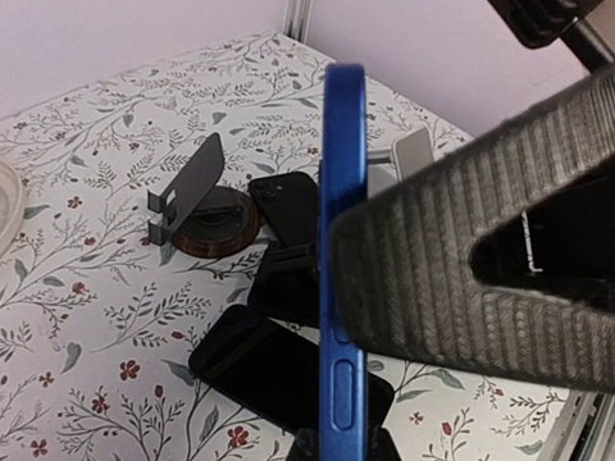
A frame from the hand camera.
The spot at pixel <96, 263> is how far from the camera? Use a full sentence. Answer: Seen from the camera, the spot at pixel <96, 263> lies at a depth of 0.363 m.
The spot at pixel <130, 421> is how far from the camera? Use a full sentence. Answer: Seen from the camera, the spot at pixel <130, 421> lies at a depth of 0.273 m.
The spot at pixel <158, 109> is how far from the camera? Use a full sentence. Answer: Seen from the camera, the spot at pixel <158, 109> lies at a depth of 0.542 m.
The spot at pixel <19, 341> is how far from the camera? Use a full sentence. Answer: Seen from the camera, the spot at pixel <19, 341> lies at a depth of 0.297 m.
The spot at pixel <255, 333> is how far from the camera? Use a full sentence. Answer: Seen from the camera, the spot at pixel <255, 333> lies at a depth of 0.329 m.
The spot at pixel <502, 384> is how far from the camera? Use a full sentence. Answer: Seen from the camera, the spot at pixel <502, 384> lies at a depth of 0.327 m.
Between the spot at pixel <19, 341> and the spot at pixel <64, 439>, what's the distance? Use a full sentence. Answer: The spot at pixel <64, 439> lies at a distance from the spot at pixel <19, 341> of about 0.095 m.
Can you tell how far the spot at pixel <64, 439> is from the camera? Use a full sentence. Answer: From the lens, the spot at pixel <64, 439> is about 0.253 m away.
